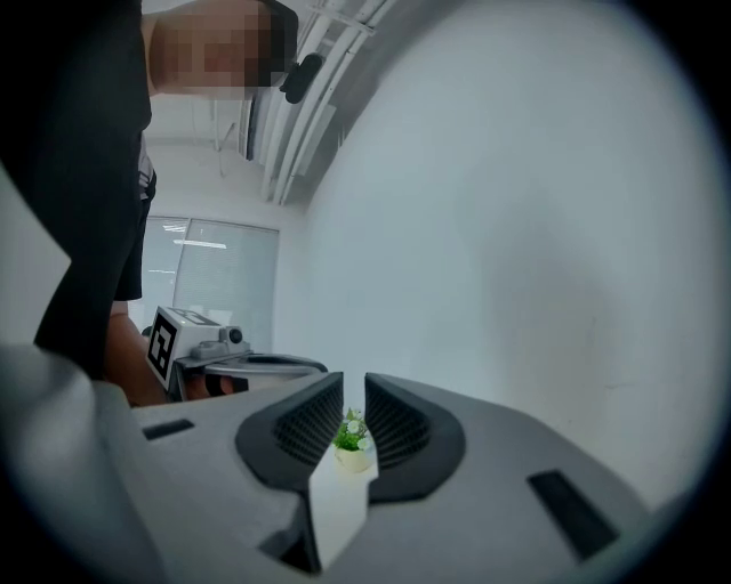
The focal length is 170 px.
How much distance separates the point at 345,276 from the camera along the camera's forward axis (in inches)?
38.06

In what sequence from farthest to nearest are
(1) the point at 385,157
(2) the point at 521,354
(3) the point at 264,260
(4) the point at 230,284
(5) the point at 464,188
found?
(3) the point at 264,260, (4) the point at 230,284, (1) the point at 385,157, (5) the point at 464,188, (2) the point at 521,354

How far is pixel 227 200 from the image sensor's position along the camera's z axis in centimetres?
165.7

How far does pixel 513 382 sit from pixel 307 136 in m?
1.95

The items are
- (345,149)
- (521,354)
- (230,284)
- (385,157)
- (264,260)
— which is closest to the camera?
(521,354)

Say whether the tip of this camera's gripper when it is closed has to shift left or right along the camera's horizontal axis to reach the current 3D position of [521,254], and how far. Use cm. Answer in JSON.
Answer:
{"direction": "right", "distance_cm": 33.3}

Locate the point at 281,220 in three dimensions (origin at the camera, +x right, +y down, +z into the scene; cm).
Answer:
(-106.4, -90.4, 199.8)

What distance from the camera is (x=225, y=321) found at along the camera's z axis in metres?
1.53

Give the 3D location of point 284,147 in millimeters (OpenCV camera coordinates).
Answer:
(-788, -1423, 1326)

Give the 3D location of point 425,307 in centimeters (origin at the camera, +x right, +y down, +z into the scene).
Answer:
(18.2, 4.9, 49.9)

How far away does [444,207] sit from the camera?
44.7 cm

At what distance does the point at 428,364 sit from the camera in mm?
467

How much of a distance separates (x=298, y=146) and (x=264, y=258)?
126.0cm

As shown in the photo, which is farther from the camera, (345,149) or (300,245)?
(300,245)

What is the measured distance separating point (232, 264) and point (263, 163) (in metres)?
1.16

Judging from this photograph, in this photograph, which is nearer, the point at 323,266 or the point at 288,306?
the point at 323,266

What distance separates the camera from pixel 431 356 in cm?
46.3

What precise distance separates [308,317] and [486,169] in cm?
158.8

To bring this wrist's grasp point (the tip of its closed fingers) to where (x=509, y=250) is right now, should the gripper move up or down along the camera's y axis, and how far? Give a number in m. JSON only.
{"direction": "up", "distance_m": 0.141}

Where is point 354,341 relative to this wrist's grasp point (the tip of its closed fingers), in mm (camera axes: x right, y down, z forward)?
(-42, 197, 723)

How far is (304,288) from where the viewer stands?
5.847ft

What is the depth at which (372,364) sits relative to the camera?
2.269ft

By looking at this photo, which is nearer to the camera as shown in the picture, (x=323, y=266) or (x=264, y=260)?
(x=323, y=266)

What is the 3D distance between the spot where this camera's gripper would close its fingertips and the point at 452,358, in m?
0.40

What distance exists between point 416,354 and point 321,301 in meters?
0.92

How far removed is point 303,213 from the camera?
2.16 meters

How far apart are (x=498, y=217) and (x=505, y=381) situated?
1.206ft
